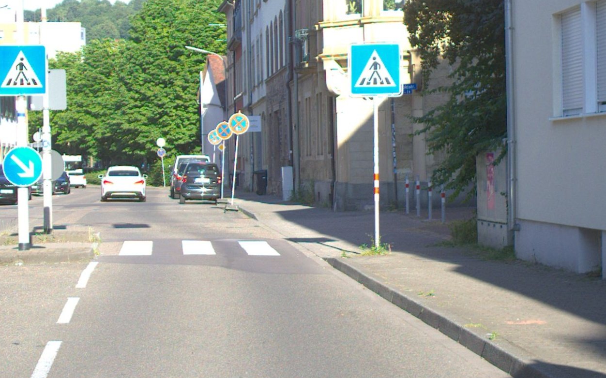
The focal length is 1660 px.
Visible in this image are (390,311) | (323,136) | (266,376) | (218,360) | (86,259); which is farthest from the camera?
(323,136)

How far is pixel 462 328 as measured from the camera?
1422 centimetres

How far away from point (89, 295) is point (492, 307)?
4.91 meters

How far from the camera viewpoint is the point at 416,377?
38.5 ft

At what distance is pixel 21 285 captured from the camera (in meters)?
19.8

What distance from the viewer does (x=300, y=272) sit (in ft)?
73.0

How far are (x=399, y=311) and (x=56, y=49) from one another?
9.59 metres

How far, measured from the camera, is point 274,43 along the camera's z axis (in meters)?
73.0

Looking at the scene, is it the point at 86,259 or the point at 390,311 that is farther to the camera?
the point at 86,259

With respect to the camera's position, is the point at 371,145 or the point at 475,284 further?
the point at 371,145

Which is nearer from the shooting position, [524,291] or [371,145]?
[524,291]

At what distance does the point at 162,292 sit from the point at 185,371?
23.6 ft

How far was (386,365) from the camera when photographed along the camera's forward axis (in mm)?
12327

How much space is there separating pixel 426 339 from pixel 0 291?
673 centimetres

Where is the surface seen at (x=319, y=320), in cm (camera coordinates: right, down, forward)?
(15, 124, 1573)

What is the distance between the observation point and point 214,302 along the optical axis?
1763 cm

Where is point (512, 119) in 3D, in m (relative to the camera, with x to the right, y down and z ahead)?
(3.19, -1.05, 25.41)

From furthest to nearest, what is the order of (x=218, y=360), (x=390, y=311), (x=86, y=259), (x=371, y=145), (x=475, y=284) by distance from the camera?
(x=371, y=145) > (x=86, y=259) > (x=475, y=284) > (x=390, y=311) > (x=218, y=360)

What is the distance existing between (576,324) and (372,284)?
20.5ft

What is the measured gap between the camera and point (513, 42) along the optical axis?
24463 millimetres

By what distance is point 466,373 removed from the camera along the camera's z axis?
39.1 ft

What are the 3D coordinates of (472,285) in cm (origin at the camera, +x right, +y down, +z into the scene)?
(189, 107, 1859)

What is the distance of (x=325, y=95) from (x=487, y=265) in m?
30.4
